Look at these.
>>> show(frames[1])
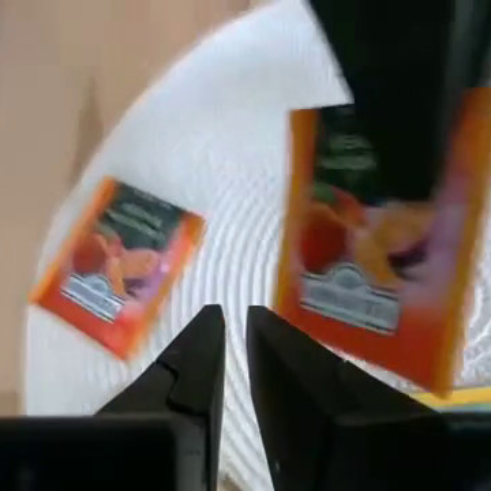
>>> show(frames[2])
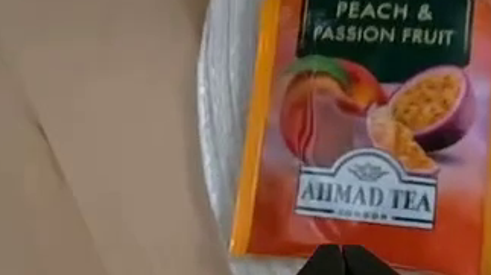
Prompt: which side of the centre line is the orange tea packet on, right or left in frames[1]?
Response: left

